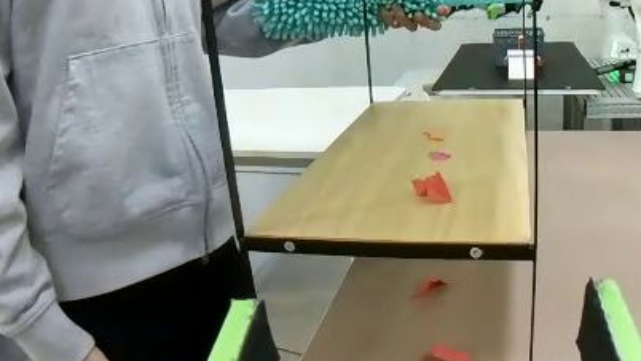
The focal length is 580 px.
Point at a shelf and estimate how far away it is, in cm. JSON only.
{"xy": [381, 203], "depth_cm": 43.4}
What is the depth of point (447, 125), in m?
0.623
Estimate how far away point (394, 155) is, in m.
0.539
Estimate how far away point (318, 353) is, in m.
0.508
